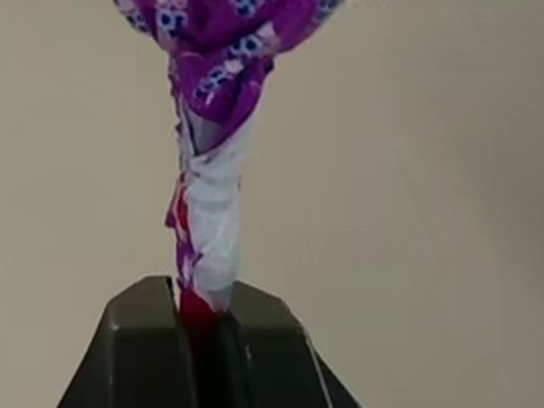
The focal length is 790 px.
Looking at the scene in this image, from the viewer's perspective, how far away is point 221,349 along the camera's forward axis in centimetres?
7.6

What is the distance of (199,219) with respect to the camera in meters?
0.078

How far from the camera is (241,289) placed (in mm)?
84

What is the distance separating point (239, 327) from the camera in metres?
0.076

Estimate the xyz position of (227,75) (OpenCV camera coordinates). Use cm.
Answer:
(-0.5, -1.2, 7.7)

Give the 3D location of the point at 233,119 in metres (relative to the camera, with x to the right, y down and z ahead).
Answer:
(-0.004, -0.008, 0.078)

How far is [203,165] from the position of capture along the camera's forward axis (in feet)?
0.255

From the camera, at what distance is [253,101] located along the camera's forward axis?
79 millimetres

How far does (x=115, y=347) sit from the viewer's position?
0.071 m

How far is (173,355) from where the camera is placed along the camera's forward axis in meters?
0.071

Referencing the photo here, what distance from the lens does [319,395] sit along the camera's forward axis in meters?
0.071
